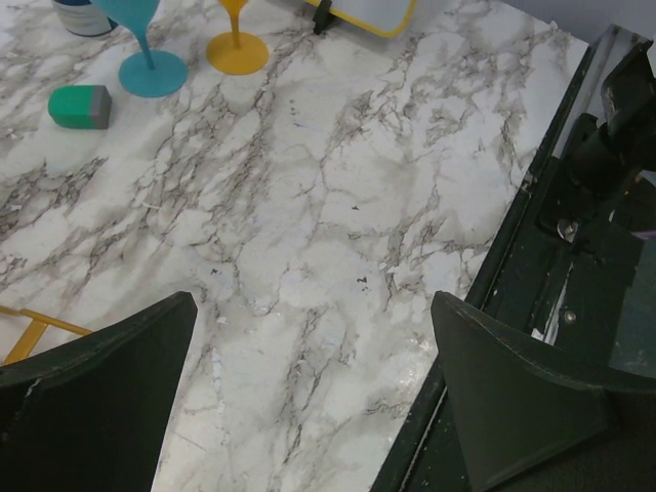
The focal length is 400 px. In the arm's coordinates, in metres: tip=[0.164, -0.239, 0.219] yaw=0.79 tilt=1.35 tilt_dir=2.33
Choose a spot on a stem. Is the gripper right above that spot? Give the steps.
Stem: at (233, 17)
Going straight down, the gripper lands at: (293, 388)
Gap right in the picture ≈ -0.085 m
Gap up in the picture ≈ 0.382 m
Picture right, in the arm's axes = (cos(yaw), sin(yaw)) = (cos(0.79), sin(0.79)) = (0.704, 0.710)
Picture up, in the arm's axes = (-sin(yaw), cos(yaw)) = (-0.710, 0.704)
Move = gap right * picture right + gap up * picture up = -0.085 * (0.704, 0.710) + 0.382 * (-0.710, 0.704) = (-0.331, 0.209) m
New position = tip + move = (0.164, -0.239) + (-0.331, 0.209) = (-0.167, -0.030) m
Distance to move = sqrt((-0.331)^2 + 0.209^2) = 0.391 m
Lined up (within 0.02 m)? 0.391 >= 0.02, so no
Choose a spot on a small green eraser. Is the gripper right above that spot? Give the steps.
Small green eraser: at (76, 107)
Going straight down, the gripper lands at: (293, 388)
Gap right in the picture ≈ -0.231 m
Gap up in the picture ≈ 0.263 m
Picture right, in the arm's axes = (cos(yaw), sin(yaw)) = (cos(0.79), sin(0.79)) = (0.704, 0.710)
Picture up, in the arm's axes = (-sin(yaw), cos(yaw)) = (-0.710, 0.704)
Move = gap right * picture right + gap up * picture up = -0.231 * (0.704, 0.710) + 0.263 * (-0.710, 0.704) = (-0.349, 0.021) m
New position = tip + move = (0.164, -0.239) + (-0.349, 0.021) = (-0.185, -0.218) m
Distance to move = sqrt((-0.349)^2 + 0.021^2) = 0.350 m
Lined up (within 0.02 m)? 0.350 >= 0.02, so no
